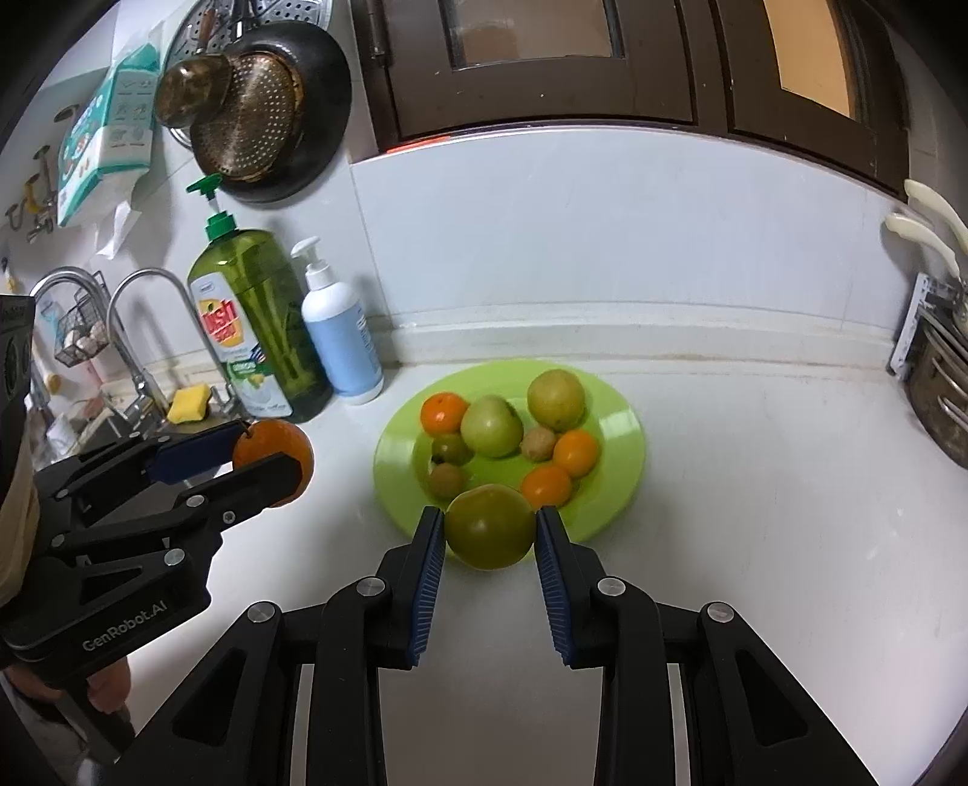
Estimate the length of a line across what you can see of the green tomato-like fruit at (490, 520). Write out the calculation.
True size: about 2.8 cm
Edge pixels: (490, 483), (490, 570)
Apparent size = 570 - 483 = 87 px
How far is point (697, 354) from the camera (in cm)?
37.5
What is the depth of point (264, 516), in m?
0.292
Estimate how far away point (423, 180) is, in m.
0.313
